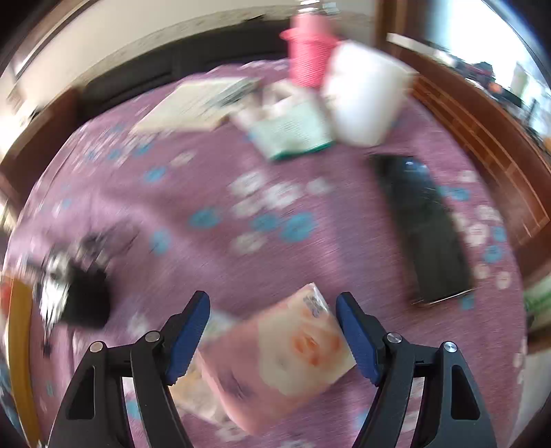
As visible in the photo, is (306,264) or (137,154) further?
(137,154)

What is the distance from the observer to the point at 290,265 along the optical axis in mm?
152

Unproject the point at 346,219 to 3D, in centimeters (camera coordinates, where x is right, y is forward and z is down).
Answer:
(6.1, 16.5, -1.6)

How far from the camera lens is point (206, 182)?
0.196m

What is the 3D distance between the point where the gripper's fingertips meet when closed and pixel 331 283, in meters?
0.043

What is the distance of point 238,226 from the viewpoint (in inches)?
6.70

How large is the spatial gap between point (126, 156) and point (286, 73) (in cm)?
32.3

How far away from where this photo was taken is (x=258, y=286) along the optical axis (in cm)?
14.6

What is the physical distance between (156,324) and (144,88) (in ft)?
4.777

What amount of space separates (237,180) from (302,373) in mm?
167

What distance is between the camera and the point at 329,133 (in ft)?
0.602

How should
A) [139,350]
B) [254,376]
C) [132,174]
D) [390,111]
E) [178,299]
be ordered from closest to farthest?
[139,350] < [254,376] < [178,299] < [390,111] < [132,174]

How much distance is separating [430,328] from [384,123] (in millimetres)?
200

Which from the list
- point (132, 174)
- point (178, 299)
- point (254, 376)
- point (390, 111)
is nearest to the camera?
point (254, 376)

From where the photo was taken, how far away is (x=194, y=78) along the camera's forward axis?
0.363 meters

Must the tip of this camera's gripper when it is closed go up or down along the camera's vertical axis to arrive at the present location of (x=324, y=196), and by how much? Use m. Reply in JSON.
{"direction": "up", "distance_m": 0.071}

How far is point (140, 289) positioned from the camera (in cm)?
14.8

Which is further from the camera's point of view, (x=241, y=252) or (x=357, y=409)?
(x=241, y=252)

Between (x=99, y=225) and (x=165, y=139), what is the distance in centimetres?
14.9

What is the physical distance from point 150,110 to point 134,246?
326 mm

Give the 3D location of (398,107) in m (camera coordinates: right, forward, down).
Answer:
(0.133, 0.160, -0.137)

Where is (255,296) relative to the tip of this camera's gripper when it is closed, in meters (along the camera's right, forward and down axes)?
(-0.013, 0.013, 0.004)

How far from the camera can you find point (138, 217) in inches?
7.19

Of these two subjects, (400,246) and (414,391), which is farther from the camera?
(400,246)

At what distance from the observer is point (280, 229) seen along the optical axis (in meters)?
0.166

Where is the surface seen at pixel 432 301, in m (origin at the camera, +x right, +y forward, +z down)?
(0.123, 0.123, 0.049)

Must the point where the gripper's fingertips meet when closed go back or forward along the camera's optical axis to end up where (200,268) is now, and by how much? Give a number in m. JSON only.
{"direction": "forward", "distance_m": 0.026}
